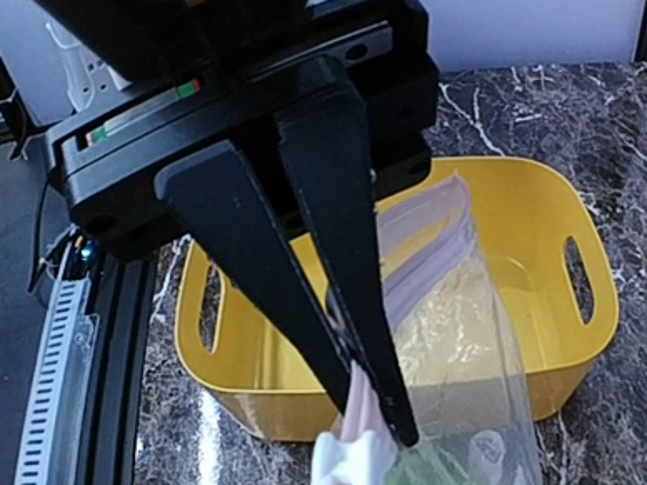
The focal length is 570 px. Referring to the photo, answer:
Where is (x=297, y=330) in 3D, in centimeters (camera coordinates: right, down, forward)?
(-0.6, 1.9, 12.0)

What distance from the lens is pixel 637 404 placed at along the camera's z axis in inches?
16.30

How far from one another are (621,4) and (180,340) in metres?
0.790

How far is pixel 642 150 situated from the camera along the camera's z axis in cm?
62.5

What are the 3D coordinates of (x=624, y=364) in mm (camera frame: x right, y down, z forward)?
(261, 103, 441)

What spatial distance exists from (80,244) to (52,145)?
22.03 inches

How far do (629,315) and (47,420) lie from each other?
0.559 metres

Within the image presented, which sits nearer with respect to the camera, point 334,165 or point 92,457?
point 334,165

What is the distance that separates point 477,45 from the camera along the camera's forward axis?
0.783 metres

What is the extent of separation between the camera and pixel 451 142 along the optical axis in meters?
0.672

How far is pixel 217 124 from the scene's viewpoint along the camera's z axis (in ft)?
0.403

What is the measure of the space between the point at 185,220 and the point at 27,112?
86.9cm

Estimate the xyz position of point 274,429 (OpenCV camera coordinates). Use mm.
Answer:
(-38, 138, 409)

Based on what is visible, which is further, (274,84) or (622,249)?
(622,249)

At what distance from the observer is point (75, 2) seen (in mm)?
67

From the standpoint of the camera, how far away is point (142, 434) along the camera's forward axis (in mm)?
466

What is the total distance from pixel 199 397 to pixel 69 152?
15.49 inches

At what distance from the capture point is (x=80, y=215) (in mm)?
125

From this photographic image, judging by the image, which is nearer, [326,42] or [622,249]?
[326,42]

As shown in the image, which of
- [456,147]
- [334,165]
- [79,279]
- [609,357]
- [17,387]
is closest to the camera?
[334,165]

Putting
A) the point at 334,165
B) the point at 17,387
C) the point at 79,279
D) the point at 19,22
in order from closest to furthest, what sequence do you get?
the point at 334,165 → the point at 17,387 → the point at 79,279 → the point at 19,22

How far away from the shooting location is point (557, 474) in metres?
0.389

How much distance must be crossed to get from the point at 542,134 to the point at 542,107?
63 millimetres
